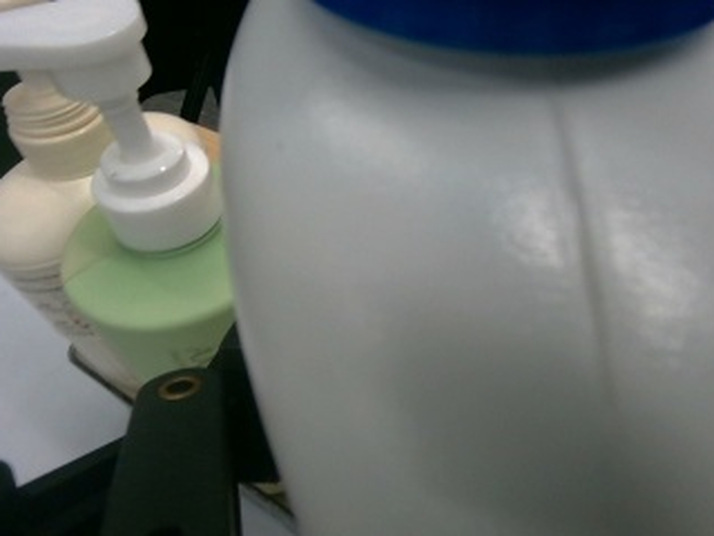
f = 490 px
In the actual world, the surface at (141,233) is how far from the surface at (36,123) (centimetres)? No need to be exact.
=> Best guess: 7 centimetres.
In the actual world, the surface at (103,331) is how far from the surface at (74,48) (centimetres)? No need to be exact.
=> Best guess: 8 centimetres.
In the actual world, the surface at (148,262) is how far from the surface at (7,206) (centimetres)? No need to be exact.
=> Best guess: 8 centimetres.
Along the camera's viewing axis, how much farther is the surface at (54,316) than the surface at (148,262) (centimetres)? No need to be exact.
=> By about 5 centimetres.
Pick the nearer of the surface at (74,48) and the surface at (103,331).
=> It looks like the surface at (74,48) is nearer.
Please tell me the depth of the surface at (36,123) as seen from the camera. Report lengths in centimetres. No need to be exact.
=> Around 18 centimetres.
